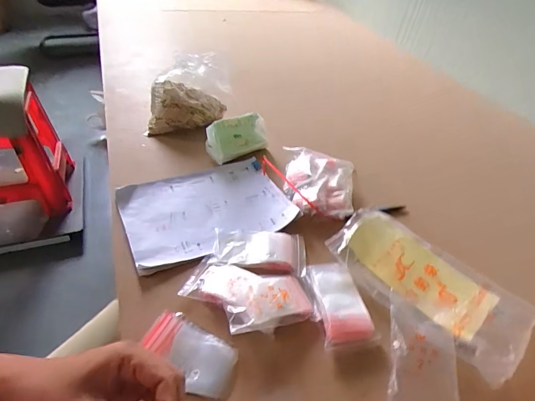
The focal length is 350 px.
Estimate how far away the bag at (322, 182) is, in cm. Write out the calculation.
Edge pixels: (304, 147), (304, 214)
True span ≈ 13.7 cm
Apparent span = 214 - 147 = 67 px
Distance = focal length × true span / apparent span = 350 × 13.7 / 67 = 71.6 cm
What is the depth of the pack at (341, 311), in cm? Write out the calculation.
Edge pixels: (326, 263), (354, 346)
True span ≈ 13.2 cm
Apparent span = √((354 - 326)² + (346 - 263)²) = 88 px
Distance = focal length × true span / apparent span = 350 × 13.2 / 88 = 52.5 cm
